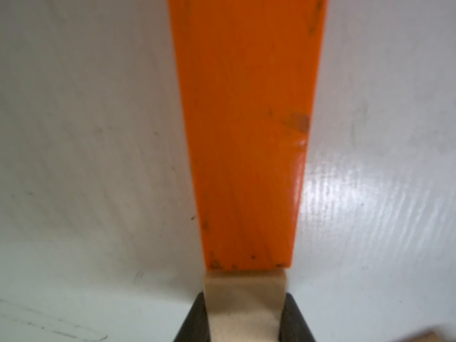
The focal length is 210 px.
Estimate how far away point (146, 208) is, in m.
0.07
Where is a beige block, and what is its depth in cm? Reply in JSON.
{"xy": [244, 296], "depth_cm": 7.3}
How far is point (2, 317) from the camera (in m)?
0.10
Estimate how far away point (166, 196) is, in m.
0.07
